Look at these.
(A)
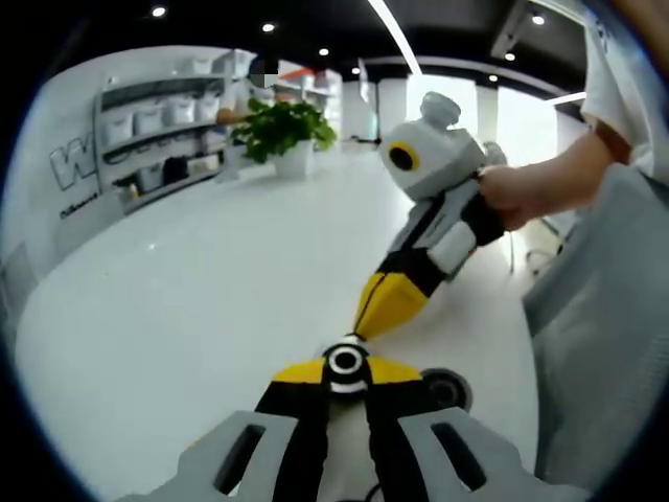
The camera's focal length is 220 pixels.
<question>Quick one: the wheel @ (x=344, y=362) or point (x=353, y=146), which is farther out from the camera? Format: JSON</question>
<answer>{"result": "point (x=353, y=146)"}</answer>
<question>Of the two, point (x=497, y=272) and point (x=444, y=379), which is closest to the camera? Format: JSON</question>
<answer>{"result": "point (x=444, y=379)"}</answer>
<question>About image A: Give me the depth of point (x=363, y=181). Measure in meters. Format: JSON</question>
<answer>{"result_m": 0.632}</answer>
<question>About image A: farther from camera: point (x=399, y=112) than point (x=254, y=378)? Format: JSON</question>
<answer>{"result": true}</answer>
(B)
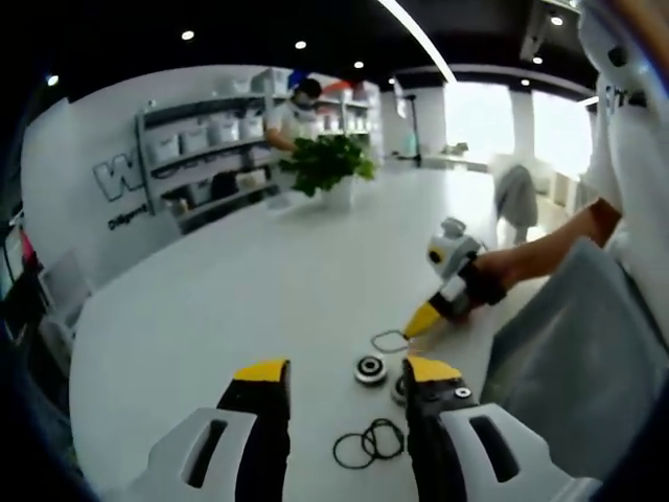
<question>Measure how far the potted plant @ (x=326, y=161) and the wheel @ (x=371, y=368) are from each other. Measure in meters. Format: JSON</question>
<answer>{"result_m": 0.702}</answer>
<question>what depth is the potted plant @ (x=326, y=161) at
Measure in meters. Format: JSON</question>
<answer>{"result_m": 0.748}</answer>
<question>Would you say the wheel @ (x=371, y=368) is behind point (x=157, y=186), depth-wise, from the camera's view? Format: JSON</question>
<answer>{"result": false}</answer>
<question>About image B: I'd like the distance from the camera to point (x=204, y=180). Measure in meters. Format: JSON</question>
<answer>{"result_m": 1.861}</answer>
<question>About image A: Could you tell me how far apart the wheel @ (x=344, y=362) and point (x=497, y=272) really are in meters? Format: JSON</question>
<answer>{"result_m": 0.221}</answer>
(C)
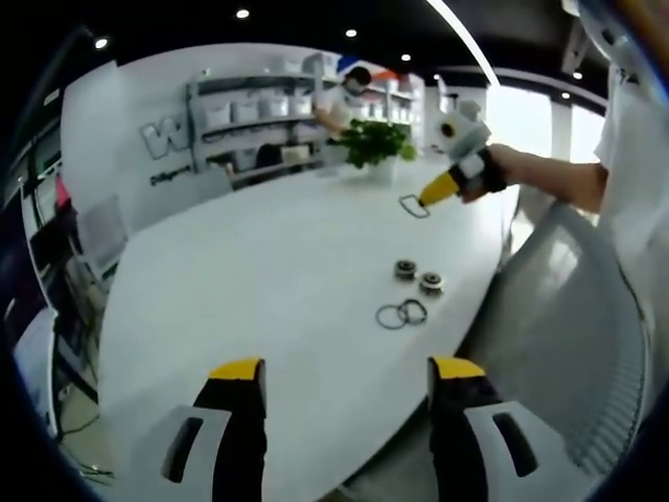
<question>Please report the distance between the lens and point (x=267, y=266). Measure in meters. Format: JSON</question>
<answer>{"result_m": 0.427}</answer>
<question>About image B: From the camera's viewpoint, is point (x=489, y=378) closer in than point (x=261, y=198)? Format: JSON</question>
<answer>{"result": true}</answer>
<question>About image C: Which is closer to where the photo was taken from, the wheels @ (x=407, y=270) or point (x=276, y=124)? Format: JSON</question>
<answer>{"result": "wheels @ (x=407, y=270)"}</answer>
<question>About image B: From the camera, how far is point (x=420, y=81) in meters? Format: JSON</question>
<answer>{"result_m": 3.834}</answer>
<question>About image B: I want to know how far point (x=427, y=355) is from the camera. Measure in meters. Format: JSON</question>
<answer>{"result_m": 0.260}</answer>
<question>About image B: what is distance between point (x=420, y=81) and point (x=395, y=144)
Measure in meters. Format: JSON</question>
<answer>{"result_m": 1.877}</answer>
